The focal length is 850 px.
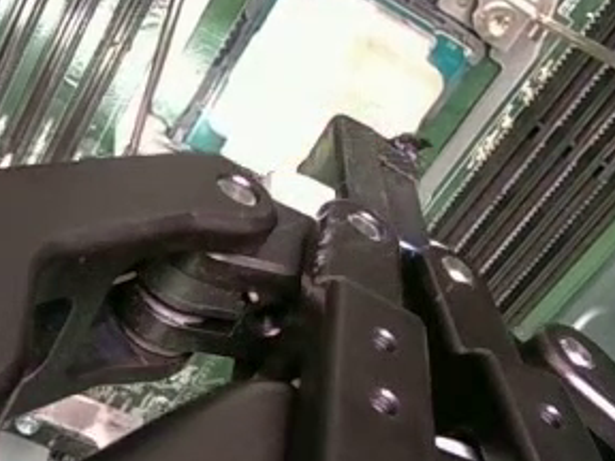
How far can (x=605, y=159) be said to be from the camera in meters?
0.20

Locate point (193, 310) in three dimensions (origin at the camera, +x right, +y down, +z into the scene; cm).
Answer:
(-1.4, 1.0, 10.7)

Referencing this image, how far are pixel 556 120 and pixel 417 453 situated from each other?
0.14m

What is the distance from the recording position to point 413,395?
0.09m

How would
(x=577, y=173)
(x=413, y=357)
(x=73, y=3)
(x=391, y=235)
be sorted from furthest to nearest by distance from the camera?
(x=577, y=173), (x=73, y=3), (x=391, y=235), (x=413, y=357)

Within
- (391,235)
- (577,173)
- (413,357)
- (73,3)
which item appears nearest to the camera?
(413,357)

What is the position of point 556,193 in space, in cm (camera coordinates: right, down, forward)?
(6.2, -0.9, 21.3)

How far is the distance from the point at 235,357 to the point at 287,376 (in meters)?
0.02

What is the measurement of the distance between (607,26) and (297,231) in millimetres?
104

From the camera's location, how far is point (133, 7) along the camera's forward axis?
0.608ft

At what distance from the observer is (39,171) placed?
0.305 ft

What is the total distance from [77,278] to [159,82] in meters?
0.11

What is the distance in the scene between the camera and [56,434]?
0.827 feet

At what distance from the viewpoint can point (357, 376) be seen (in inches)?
3.31

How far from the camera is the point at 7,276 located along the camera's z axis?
0.08 meters

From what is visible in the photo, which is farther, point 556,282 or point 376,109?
point 556,282

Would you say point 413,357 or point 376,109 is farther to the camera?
point 376,109

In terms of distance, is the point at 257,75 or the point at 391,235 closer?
the point at 391,235

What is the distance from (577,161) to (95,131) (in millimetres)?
118

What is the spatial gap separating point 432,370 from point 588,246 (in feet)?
0.40

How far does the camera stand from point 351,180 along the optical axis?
142 millimetres

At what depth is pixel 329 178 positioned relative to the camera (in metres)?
0.15

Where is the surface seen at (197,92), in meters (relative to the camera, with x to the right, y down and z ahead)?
(-0.025, -0.032, 0.195)
